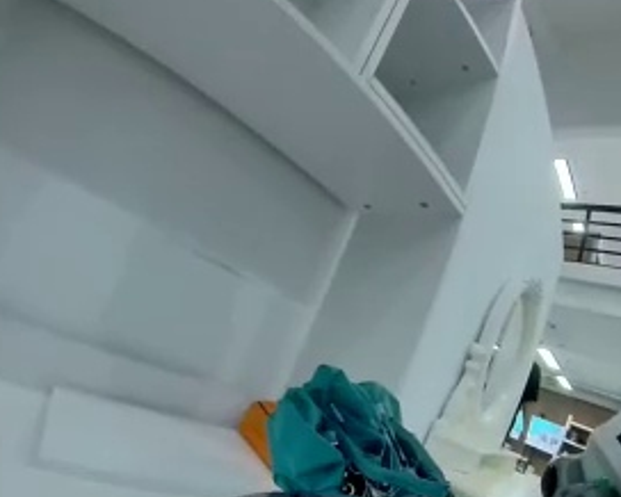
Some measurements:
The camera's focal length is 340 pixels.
Camera distance of point (469, 133), in cm? A rough figure will do. -> 71
So is point (501, 318) further from the camera than 320cm, would you say? -> No.
Tell me by how much point (533, 117) is farther from the camera than point (252, 44). [cm] A rough figure will do. -> 111
How far is point (469, 133) to point (236, 76), in cm? A rough figure will do. -> 48
Find the distance between point (236, 76) and the camera. [cm] A rough figure will do. -> 56
In this photo, does point (279, 37) lie less than 33cm from the point the shot was taken from? -> No.
How far into the scene is point (17, 85), counting from the camera, in cm? A rough figure will do. -> 43
